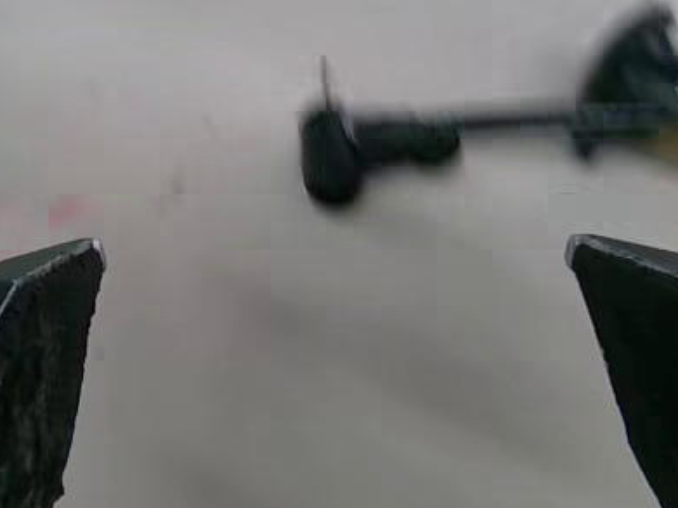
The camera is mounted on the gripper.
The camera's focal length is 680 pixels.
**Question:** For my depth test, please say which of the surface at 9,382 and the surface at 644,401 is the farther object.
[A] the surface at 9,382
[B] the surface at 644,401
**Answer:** B

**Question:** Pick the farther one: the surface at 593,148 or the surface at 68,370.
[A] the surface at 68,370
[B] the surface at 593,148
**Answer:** B

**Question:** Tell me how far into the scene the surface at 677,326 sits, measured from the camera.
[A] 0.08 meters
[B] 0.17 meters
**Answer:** A

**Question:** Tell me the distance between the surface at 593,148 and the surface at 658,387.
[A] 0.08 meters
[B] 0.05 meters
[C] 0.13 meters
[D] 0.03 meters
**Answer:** C

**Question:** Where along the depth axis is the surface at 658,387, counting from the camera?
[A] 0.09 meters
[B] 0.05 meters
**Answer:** A

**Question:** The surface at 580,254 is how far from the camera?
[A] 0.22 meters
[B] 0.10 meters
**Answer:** B

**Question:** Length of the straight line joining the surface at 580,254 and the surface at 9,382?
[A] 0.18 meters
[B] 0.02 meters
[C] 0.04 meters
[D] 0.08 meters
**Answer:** D

